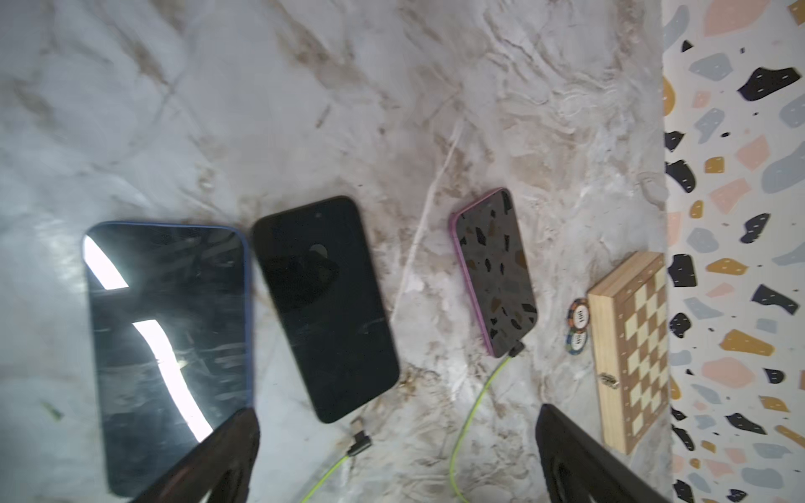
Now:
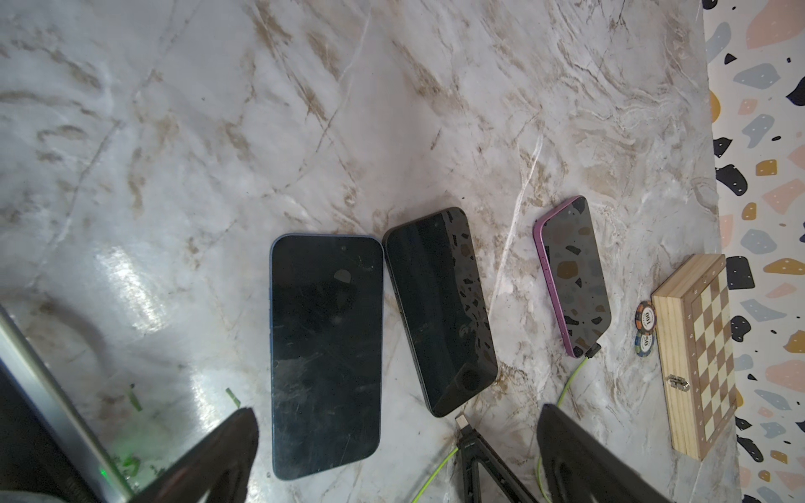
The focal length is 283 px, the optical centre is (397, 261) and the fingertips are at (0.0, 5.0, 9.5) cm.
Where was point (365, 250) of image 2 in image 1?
[222, 243]
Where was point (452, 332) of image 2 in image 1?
[343, 333]
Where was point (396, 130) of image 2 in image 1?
[269, 103]
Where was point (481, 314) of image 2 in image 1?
[379, 314]
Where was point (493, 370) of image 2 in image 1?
[395, 372]
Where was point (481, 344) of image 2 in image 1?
[380, 346]
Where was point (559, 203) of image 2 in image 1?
[481, 194]
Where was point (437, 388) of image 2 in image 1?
[325, 392]
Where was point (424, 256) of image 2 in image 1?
[304, 251]
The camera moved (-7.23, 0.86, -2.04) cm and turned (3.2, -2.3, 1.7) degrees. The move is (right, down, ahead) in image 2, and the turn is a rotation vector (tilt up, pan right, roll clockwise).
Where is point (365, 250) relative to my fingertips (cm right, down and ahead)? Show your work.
Match in image 1: (222, 243)
Lens distortion: small
Without the rotation = (222, 243) rotated by (-3.2, 2.3, -1.7) degrees = (237, 264)
Parallax in x = 237 - 365 = -128 px
Pixels from centre = 237 - 397 = -160 px
Depth = (focal length × move right - pixels from centre × move ahead) / parallax = (283 × (-7.23) - (-160) × (-2.04)) / (-128) = (-2046.09 - 326.4) / (-128) = -2372.49 / (-128) = 18.5 cm
Right of the camera = (x - centre x) × depth / focal length = (365 - 397) × 18.5 / 283 = -2.1 cm
Down from the camera = (y - centre y) × depth / focal length = (250 - 261) × 18.5 / 283 = -0.7 cm
Offset = (right, down, depth) - fingertips = (-2.1, -0.7, 18.5) - (0.0, 5.0, 9.5) = (-2.1, -5.7, 9.0) cm
Between the fingers? no
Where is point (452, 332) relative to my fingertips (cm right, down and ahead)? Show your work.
Match in image 1: (343, 333)
Lens distortion: small
Without the rotation = (343, 333) rotated by (-3.2, 2.3, -1.7) degrees = (356, 351)
Parallax in x = 356 - 452 = -96 px
Pixels from centre = 356 - 397 = -41 px
Depth = (focal length × move right - pixels from centre × move ahead) / parallax = (283 × (-7.23) - (-41) × (-2.04)) / (-96) = (-2046.09 - 83.64) / (-96) = -2129.73 / (-96) = 22.2 cm
Right of the camera ≈ 4.3 cm
Down from the camera ≈ 5.2 cm
Offset = (right, down, depth) - fingertips = (4.3, 5.2, 22.2) - (0.0, 5.0, 9.5) = (4.3, 0.2, 12.7) cm
Between the fingers? no
